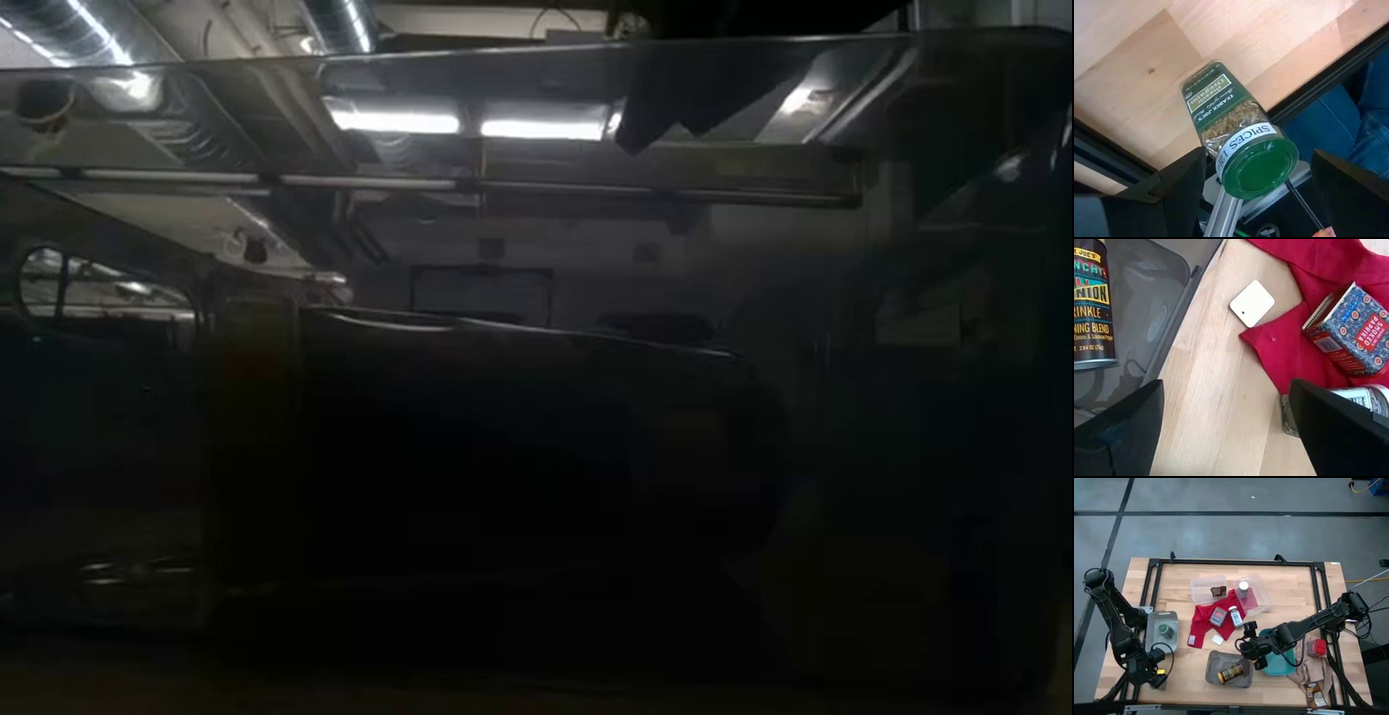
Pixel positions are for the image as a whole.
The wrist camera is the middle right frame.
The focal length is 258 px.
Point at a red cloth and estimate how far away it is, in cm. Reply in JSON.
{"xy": [1321, 259], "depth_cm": 30.3}
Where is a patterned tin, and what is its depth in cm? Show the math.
Pixel: (1355, 327)
Edges: (1332, 361), (1381, 306)
Span in pixels = sqrt((1381 - 1332)^2 + (361 - 306)^2) = 74 px
Physical span: about 7.4 cm
Distance = focal length * physical span / span in pixels = 258 * 7.4 / 74 = 25.8 cm
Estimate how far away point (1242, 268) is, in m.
0.29
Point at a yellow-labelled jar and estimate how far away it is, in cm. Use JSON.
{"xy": [1078, 295], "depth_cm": 18.6}
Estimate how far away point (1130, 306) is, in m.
0.25
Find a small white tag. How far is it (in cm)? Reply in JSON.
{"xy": [1251, 303], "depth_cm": 28.4}
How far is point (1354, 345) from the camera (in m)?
0.25
